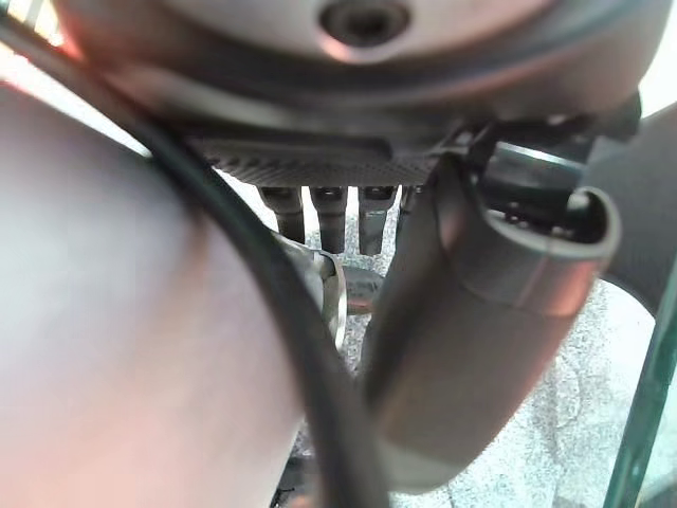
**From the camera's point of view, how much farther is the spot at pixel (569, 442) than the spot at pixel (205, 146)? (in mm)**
462

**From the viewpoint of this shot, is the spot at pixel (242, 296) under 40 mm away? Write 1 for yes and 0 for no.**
0

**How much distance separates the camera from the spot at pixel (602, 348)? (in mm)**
544

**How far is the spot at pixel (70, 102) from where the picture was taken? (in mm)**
71

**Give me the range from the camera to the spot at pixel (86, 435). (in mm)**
46

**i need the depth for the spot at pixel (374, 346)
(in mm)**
73

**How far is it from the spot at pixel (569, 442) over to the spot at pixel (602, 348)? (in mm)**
167

